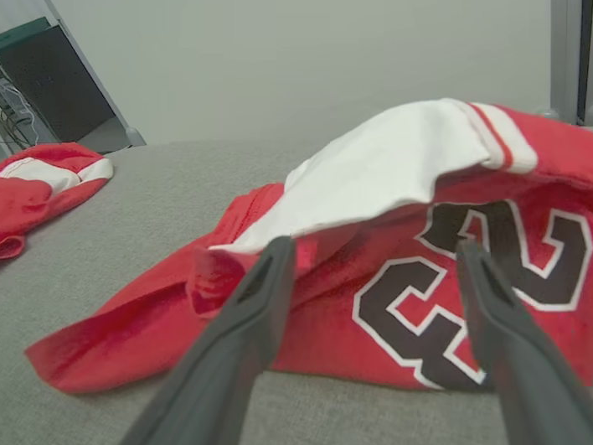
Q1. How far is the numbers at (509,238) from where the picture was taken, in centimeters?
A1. The numbers at (509,238) sits about 15.7 cm away.

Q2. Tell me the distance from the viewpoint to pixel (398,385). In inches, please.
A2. Close to 6.0 in.

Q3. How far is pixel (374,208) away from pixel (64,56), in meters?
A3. Around 2.029 m, point to point.

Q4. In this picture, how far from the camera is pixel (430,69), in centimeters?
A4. It's roughly 57.8 cm from the lens.

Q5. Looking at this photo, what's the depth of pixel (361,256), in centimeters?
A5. 17.4 cm or so.

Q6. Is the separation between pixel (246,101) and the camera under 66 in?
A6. Yes

